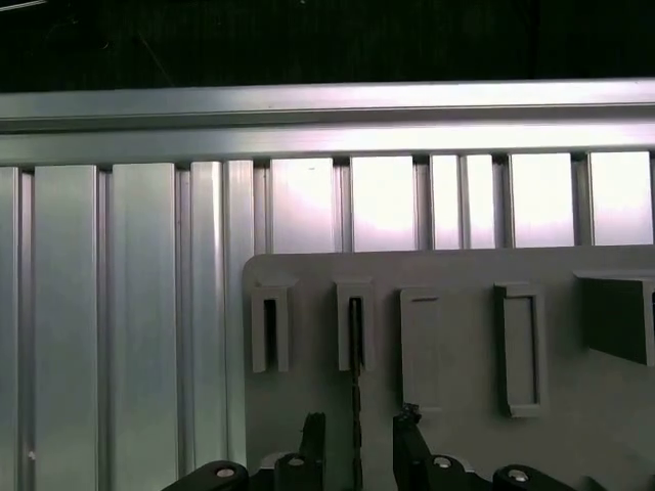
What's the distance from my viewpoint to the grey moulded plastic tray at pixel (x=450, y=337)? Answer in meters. ~0.19 meters
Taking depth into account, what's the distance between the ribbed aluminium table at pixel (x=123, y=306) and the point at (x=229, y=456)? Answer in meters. ~0.09 meters
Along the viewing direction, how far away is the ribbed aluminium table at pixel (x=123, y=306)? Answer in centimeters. ~20 centimeters
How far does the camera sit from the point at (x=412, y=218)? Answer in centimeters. ~20 centimeters
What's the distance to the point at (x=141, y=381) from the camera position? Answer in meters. ~0.20 meters
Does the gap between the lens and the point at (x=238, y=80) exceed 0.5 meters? Yes
